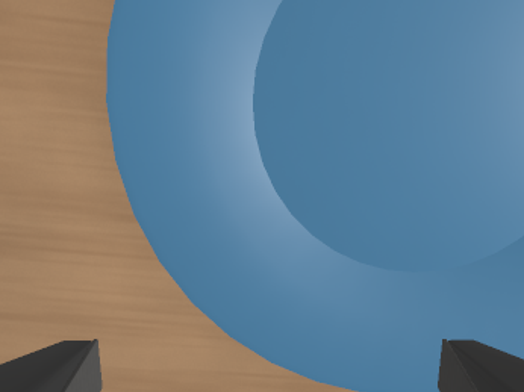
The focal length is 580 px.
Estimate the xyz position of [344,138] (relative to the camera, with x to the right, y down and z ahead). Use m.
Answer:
(0.031, -0.021, 0.216)

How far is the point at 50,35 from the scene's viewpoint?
0.700 ft

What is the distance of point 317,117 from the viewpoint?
0.215 m

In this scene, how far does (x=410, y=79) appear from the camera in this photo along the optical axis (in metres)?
0.211

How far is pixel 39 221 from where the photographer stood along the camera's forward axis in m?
0.229

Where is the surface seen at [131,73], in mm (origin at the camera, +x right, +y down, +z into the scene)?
(-43, -40, 199)

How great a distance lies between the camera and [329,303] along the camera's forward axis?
0.225m

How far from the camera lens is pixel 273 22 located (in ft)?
0.680

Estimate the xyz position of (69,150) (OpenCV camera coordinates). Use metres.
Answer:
(-0.071, -0.016, 0.223)

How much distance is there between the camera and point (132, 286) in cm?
23.5

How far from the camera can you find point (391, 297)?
0.745ft

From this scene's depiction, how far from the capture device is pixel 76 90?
0.218 metres
